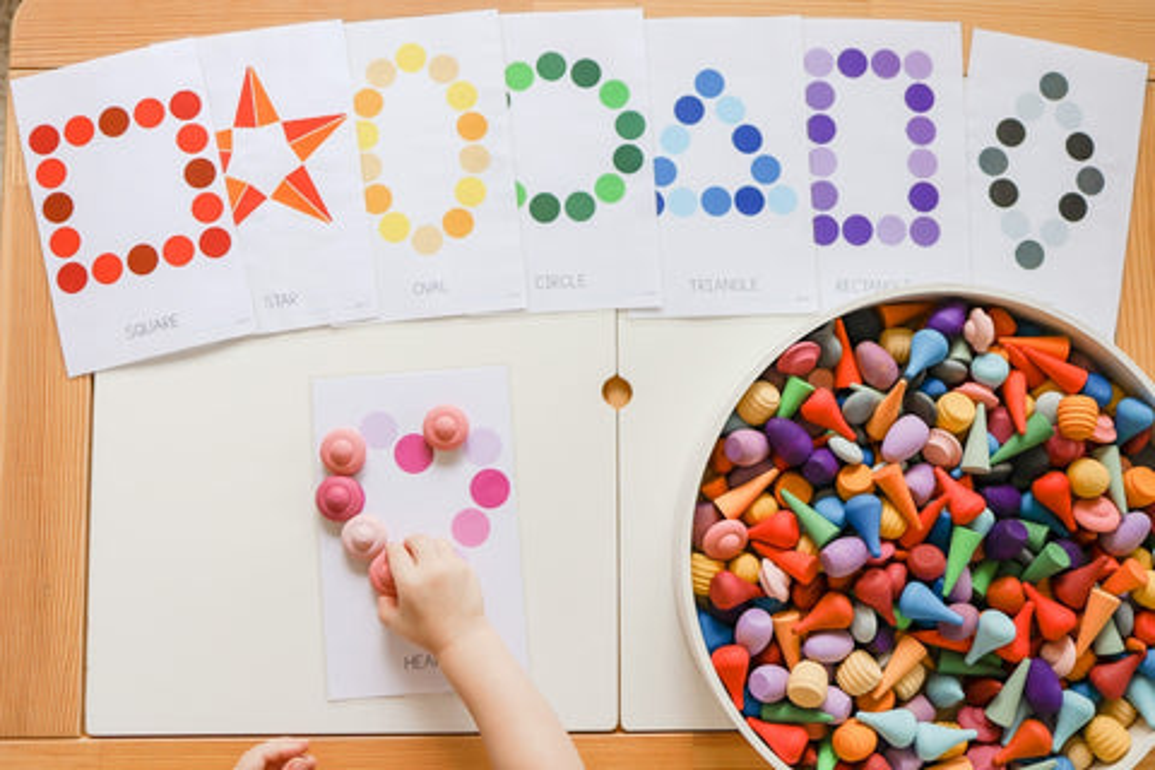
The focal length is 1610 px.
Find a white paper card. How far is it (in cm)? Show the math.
Pixel: (131, 208)
Opposite edges: (104, 58), (157, 354)
Span in pixels = sqrt((157 - 104)^2 + (354 - 58)^2) = 301 px
Real span: about 17.3 cm
Distance = focal length * real span / span in pixels = 1610 * 17.3 / 301 = 92.5 cm
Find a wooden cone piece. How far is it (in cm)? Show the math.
Pixel: (744, 494)
Opposite edges: (723, 511), (776, 470)
Span in pixels = sqrt((776 - 723)^2 + (511 - 470)^2) = 67 px
Real span: about 3.7 cm
Distance = focal length * real span / span in pixels = 1610 * 3.7 / 67 = 88.9 cm
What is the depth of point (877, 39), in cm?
94.9
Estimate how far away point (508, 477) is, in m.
0.921
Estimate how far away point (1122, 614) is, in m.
0.885
